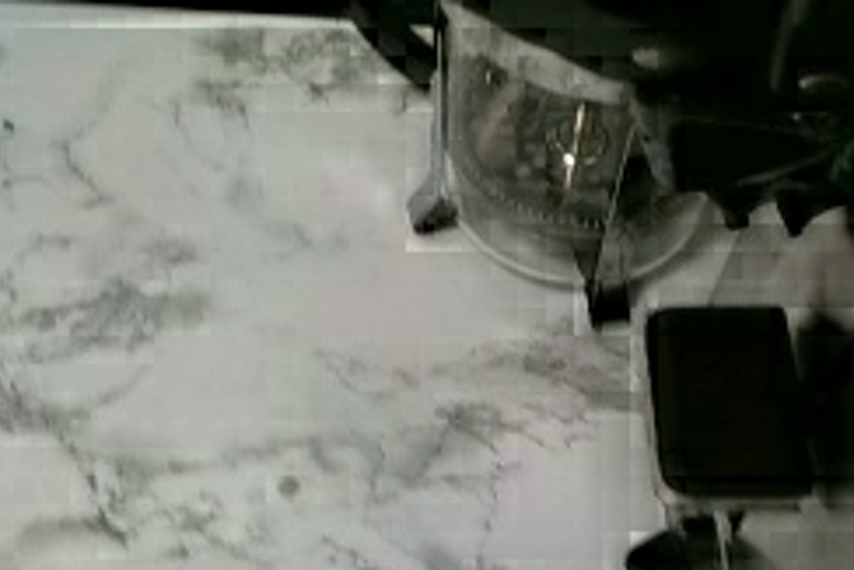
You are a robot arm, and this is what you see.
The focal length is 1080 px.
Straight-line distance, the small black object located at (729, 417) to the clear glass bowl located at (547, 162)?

Approx. 154 millimeters.

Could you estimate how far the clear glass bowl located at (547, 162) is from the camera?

Approx. 318 millimeters.

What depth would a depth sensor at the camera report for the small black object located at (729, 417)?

Approx. 187 millimeters.

